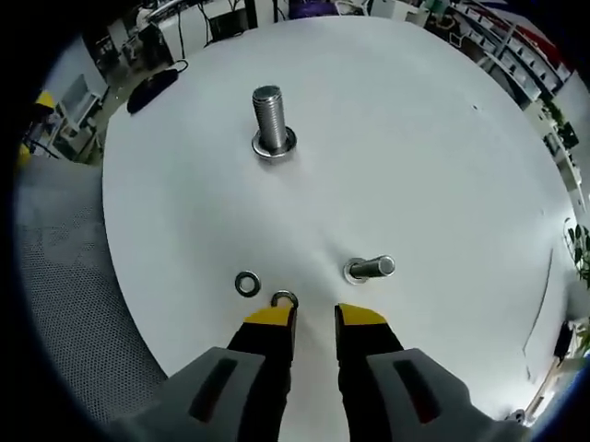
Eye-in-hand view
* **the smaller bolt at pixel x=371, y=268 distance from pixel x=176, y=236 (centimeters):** 15.4
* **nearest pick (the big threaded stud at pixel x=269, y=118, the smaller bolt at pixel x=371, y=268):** smaller bolt
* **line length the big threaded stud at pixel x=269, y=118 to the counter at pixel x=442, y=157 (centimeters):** 18.6
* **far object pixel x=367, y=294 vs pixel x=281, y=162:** pixel x=281, y=162
